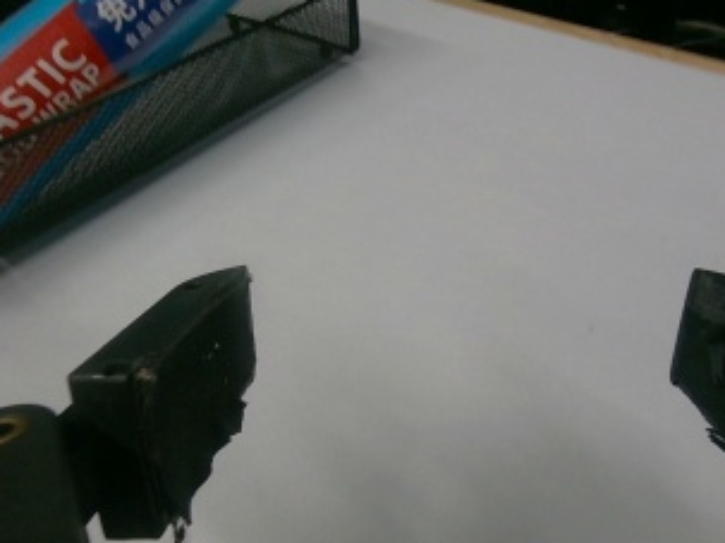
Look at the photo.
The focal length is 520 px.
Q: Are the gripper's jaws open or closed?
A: The jaws are open, with nothing held between them.
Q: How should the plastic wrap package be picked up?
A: Grip it gently around its body and lift it clear of the mesh sides so it doesn't snag or get crushed.
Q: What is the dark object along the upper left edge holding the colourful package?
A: It is a dark wire mesh basket or tray.
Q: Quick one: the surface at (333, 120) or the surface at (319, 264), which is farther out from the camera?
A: surface at (333, 120)
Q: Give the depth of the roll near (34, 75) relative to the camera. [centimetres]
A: 25.2
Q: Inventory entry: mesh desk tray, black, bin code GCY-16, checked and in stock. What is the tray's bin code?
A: GCY-16
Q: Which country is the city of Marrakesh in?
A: Marrakesh is in Morocco.
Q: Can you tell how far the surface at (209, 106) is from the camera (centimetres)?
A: 32.6
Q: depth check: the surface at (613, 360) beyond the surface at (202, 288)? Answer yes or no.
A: yes
